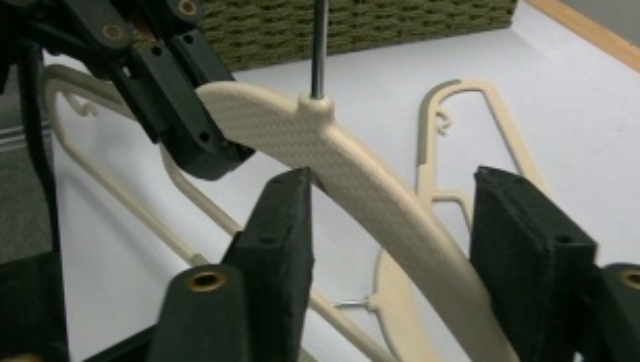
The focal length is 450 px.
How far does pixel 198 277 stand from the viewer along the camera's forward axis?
7.2 cm

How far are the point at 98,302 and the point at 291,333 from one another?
0.620ft

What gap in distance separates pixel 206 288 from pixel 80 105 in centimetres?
31.1

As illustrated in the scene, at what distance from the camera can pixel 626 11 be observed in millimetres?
1324

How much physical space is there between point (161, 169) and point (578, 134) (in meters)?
0.310

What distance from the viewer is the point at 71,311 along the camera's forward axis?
0.227 meters

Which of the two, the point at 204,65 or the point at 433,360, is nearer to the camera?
the point at 204,65

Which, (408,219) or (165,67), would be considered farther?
(165,67)

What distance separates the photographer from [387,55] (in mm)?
412

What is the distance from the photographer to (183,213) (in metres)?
0.272

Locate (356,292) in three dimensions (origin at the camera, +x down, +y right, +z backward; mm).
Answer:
(58, 20, -237)

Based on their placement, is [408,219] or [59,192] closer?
[408,219]

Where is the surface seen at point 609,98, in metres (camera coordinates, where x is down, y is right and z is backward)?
(-0.073, 0.257, -0.379)

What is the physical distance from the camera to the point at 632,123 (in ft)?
1.163

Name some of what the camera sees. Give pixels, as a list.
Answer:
- raised hanger [362,171]
- metal hook [316,21]

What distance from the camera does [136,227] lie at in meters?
0.264

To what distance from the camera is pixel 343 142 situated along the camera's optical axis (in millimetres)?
119

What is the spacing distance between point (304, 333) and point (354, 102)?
7.71 inches
